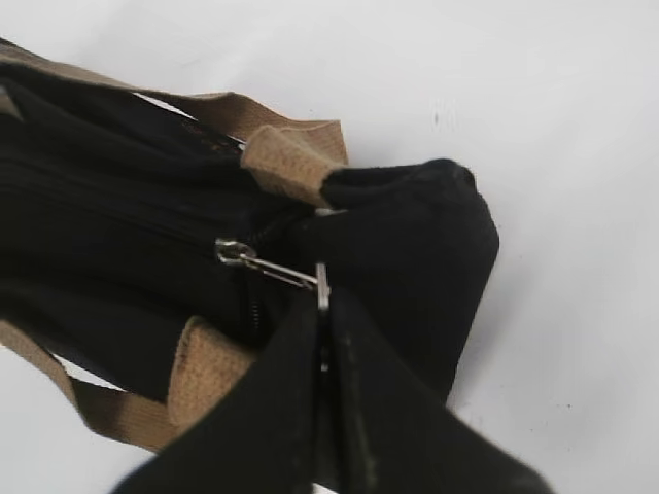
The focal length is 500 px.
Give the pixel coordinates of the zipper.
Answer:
(269,269)

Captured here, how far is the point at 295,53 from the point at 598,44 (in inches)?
7.79

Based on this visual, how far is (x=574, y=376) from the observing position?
275 mm

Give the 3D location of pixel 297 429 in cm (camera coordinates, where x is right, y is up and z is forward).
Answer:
(-0.5, -2.7, 6.8)

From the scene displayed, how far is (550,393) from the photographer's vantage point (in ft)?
0.91

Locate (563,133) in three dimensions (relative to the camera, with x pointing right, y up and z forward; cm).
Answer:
(13.9, 5.7, 30.6)

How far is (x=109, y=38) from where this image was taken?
41.1 cm

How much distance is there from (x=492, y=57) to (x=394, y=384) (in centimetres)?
29.7

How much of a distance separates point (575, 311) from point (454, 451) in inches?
9.89

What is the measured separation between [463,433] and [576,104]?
0.957 feet

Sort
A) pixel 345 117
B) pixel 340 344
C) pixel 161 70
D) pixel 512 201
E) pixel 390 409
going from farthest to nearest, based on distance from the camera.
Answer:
pixel 161 70 → pixel 345 117 → pixel 512 201 → pixel 340 344 → pixel 390 409

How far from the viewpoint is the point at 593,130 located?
30.2 cm

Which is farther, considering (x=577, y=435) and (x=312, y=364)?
(x=577, y=435)

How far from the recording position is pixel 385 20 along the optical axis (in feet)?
1.16

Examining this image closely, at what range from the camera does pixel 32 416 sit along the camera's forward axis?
13.93 inches

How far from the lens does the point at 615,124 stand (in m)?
0.30

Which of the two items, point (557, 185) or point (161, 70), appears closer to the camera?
point (557, 185)

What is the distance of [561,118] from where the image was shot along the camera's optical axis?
308mm
